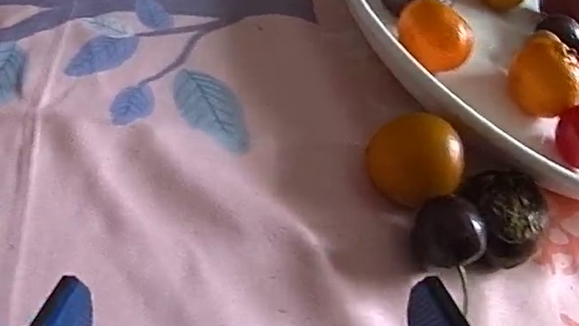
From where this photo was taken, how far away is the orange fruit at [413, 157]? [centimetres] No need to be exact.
Somewhere near 19 cm.

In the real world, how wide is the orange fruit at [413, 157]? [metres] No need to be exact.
0.04 m, roughly.

